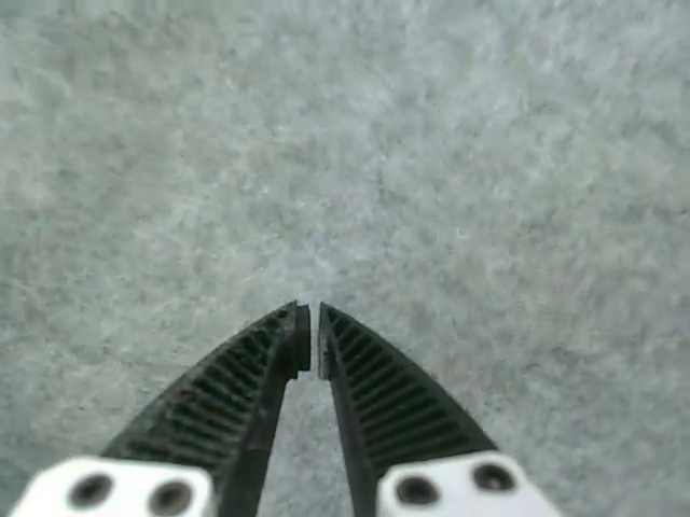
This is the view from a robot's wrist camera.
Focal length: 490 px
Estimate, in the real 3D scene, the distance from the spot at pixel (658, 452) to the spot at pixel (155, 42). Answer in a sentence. That's roughly 17.5 centimeters.
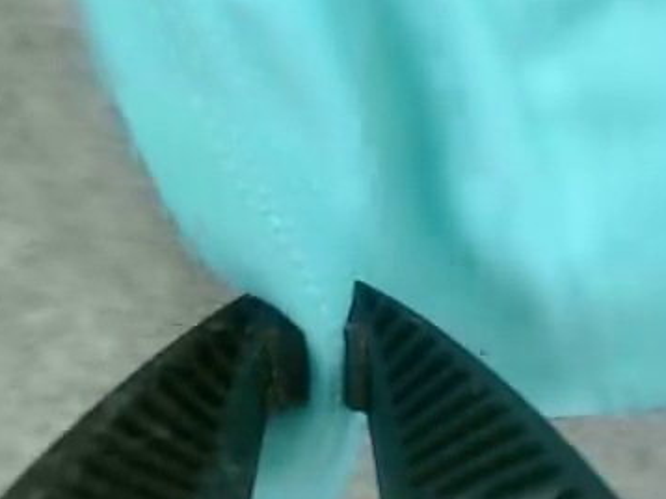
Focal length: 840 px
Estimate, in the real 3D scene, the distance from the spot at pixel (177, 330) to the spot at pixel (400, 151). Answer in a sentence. That's roughly 6.4 centimeters.
